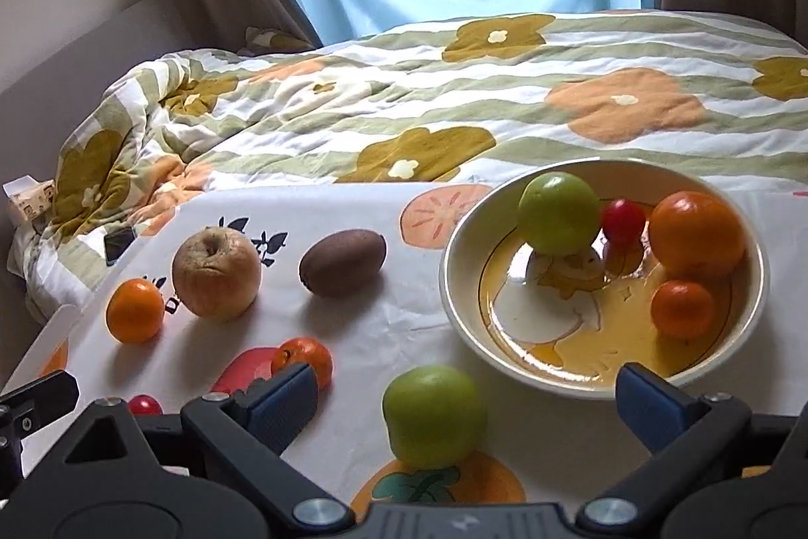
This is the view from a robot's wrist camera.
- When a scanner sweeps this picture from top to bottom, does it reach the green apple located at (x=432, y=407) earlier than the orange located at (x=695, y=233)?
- no
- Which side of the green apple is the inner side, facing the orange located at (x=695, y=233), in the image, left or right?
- right
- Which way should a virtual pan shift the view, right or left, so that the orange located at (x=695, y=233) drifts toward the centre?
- right
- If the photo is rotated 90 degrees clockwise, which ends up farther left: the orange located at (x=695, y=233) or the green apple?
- the green apple
